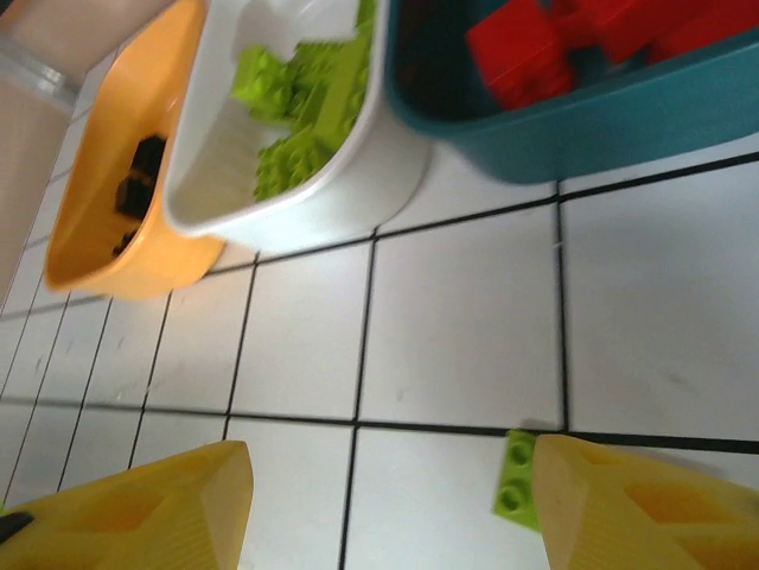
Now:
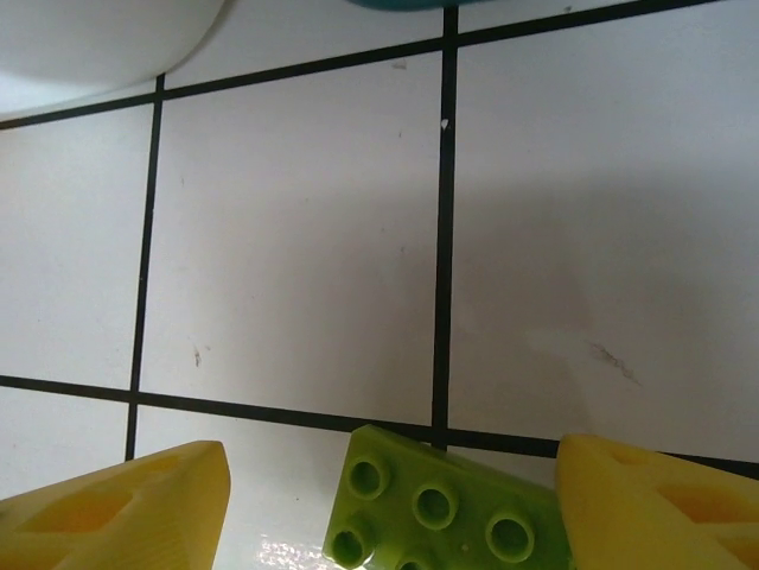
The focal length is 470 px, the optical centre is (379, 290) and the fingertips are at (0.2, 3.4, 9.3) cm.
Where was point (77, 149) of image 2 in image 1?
[323, 272]
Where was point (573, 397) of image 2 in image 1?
[654, 407]
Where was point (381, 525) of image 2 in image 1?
[530, 484]
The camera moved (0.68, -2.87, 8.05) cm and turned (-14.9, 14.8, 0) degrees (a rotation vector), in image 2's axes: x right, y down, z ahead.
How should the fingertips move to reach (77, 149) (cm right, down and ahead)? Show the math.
In image 1: (323, 272)
Lens distortion: small
Corrected for the turn = (323, 272) rotated by (14.9, -14.8, 0) degrees = (186, 139)
Parallax in x = 186 - 77 = 109 px
Pixels from centre = 186 - 379 = -193 px
Depth = (focal length * move right - pixels from centre * move ahead) / parallax = (470 * 0.68 - (-193) * 8.05) / 109 = (319.6 - (-1553.65)) / 109 = 1873.25 / 109 = 17.2 cm
Right of the camera ~ -11.2 cm
Down from the camera ~ -5.2 cm
Offset = (right, down, depth) - fingertips = (-11.2, -5.2, 17.2) - (0.2, 3.4, 9.3) = (-11.4, -8.6, 7.9) cm
Between the fingers? no
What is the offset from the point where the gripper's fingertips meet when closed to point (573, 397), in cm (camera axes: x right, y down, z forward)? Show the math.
In image 1: (654, 407)
Lens distortion: small
Corrected for the turn = (654, 407) rotated by (14.9, -14.8, 0) degrees = (504, 276)
Parallax in y = 276 - 397 = -121 px
Pixels from centre = 276 - 290 = -14 px
Depth = (focal length * move down - pixels from centre * move ahead) / parallax = (470 * (-2.87) - (-14) * 8.05) / (-121) = (-1348.9 - (-112.7)) / (-121) = -1236.2 / (-121) = 10.2 cm
Right of the camera = (x - centre x) * depth / focal length = (573 - 379) * 10.2 / 470 = 4.2 cm
Down from the camera = (y - centre y) * depth / focal length = (397 - 290) * 10.2 / 470 = 2.3 cm
Offset = (right, down, depth) - fingertips = (4.2, 2.3, 10.2) - (0.2, 3.4, 9.3) = (4.0, -1.1, 0.9) cm
Between the fingers? maybe
